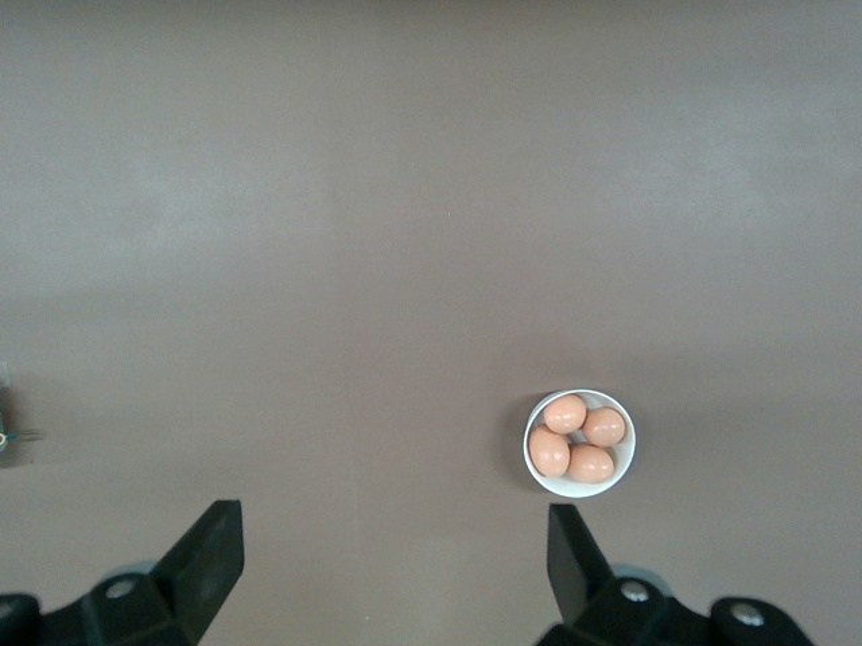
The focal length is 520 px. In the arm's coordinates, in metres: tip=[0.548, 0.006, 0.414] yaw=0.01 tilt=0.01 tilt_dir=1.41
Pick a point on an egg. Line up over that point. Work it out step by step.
Egg: pixel (548, 447)
Where the gripper would land: (420, 341)
Gap right in the picture: about 0.134 m
Gap up in the picture: about -0.109 m
Picture right, in the arm's axes = (cos(yaw), sin(yaw)) = (cos(0.01), sin(0.01)) = (1.000, 0.010)
Picture up, in the arm's axes = (-sin(yaw), cos(yaw)) = (-0.010, 1.000)
Move = gap right * picture right + gap up * picture up = 0.134 * (1.000, 0.010) + (-0.109) * (-0.010, 1.000) = (0.135, -0.108) m
New position = tip + move = (0.548, 0.006) + (0.135, -0.108) = (0.683, -0.102) m
Distance to move = sqrt(0.135^2 + (-0.108)^2) = 0.173 m
Lined up before the move (within 0.02 m)? 0.173 >= 0.02, so no
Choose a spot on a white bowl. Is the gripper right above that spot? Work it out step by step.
White bowl: pixel (560, 485)
Where the gripper would land: (420, 341)
Gap right in the picture: about 0.148 m
Gap up in the picture: about -0.152 m
Picture right, in the arm's axes = (cos(yaw), sin(yaw)) = (cos(0.01), sin(0.01)) = (1.000, 0.010)
Picture up, in the arm's axes = (-sin(yaw), cos(yaw)) = (-0.010, 1.000)
Move = gap right * picture right + gap up * picture up = 0.148 * (1.000, 0.010) + (-0.152) * (-0.010, 1.000) = (0.150, -0.151) m
New position = tip + move = (0.548, 0.006) + (0.150, -0.151) = (0.698, -0.145) m
Distance to move = sqrt(0.150^2 + (-0.151)^2) = 0.213 m
Lined up (within 0.02 m)? 0.213 >= 0.02, so no
